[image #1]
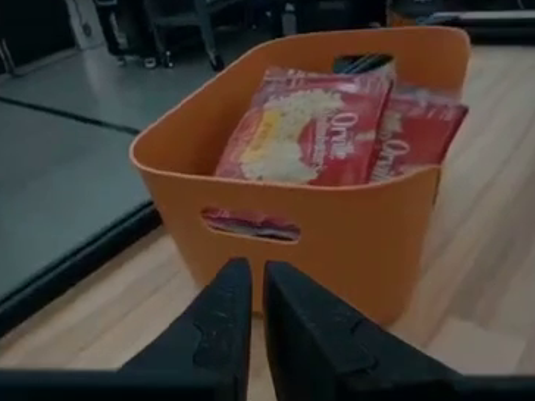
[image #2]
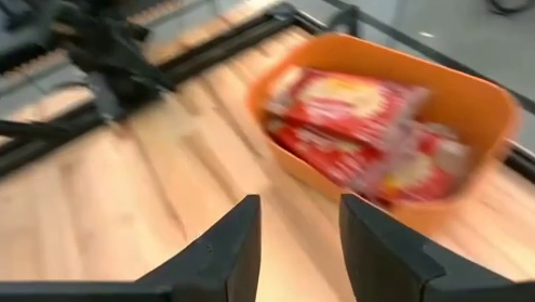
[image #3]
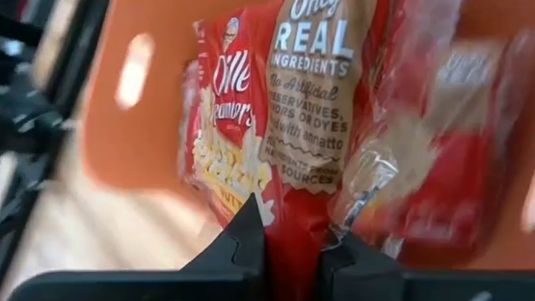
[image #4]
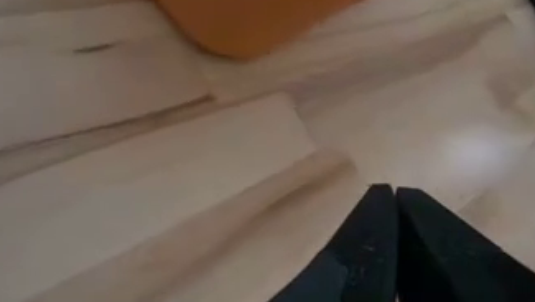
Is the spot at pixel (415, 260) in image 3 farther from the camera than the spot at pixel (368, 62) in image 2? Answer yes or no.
no

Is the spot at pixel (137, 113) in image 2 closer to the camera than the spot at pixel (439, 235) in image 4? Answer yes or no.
no

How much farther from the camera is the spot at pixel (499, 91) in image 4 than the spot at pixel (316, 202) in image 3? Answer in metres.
0.43 metres

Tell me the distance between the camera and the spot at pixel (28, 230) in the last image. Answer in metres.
roughly 0.21 metres

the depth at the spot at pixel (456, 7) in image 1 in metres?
roughly 2.75 metres

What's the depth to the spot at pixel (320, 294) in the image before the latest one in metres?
roughly 0.07 metres

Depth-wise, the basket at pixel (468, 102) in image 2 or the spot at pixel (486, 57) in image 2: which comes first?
the basket at pixel (468, 102) in image 2

